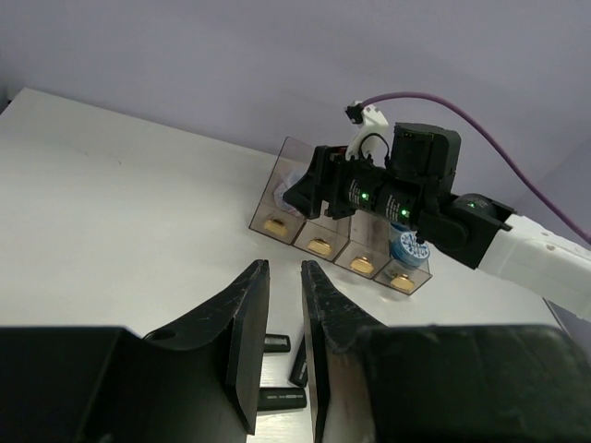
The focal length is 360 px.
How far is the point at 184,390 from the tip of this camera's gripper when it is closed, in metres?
0.097

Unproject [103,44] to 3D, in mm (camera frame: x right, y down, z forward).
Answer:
(-320, -301, 589)

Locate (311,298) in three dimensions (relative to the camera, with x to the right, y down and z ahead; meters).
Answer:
(0.004, 0.020, 0.099)

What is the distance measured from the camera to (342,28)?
612 mm

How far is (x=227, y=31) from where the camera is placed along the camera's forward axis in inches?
23.50

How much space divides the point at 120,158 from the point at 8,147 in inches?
5.78

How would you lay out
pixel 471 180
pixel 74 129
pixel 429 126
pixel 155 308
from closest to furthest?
1. pixel 429 126
2. pixel 155 308
3. pixel 74 129
4. pixel 471 180

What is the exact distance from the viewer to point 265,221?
58.6cm

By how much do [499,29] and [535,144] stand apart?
0.331m

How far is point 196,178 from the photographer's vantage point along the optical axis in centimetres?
63.3

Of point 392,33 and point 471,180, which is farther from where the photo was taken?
point 471,180

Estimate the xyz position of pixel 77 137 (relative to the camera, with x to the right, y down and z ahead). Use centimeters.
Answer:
(-36.0, -14.5, 58.2)

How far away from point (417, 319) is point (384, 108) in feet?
1.379

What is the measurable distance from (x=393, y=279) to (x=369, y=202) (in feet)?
0.719

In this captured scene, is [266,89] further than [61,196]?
Yes

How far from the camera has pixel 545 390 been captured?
0.099 ft

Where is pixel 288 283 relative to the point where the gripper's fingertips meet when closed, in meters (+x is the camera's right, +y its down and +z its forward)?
(-0.009, 0.072, 0.413)

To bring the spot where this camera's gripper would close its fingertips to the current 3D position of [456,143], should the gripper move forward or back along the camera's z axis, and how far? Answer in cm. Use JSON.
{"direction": "forward", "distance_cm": 22.8}

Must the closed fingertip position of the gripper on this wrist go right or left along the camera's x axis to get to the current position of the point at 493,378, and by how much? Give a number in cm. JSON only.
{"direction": "right", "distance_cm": 2.3}

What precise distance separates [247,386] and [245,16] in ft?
2.052

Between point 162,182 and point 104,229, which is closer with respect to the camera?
point 104,229

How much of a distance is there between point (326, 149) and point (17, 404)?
1.436 feet

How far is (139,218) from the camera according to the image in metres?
0.531

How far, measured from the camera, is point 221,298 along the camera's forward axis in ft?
0.326

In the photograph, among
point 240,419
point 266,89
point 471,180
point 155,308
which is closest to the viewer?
point 240,419

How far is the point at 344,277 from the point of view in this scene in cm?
61.9

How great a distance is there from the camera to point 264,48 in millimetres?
622
